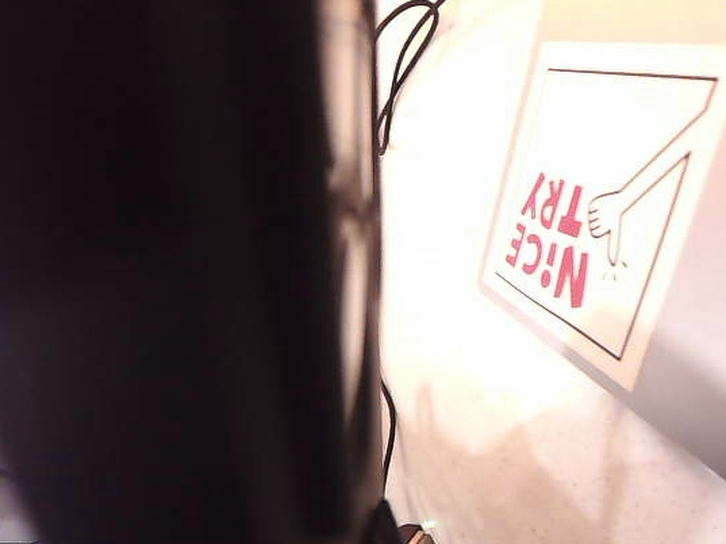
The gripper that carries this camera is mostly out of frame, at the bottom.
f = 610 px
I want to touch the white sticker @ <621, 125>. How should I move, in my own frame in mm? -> 69mm to the right, 28mm up and 117mm forward.
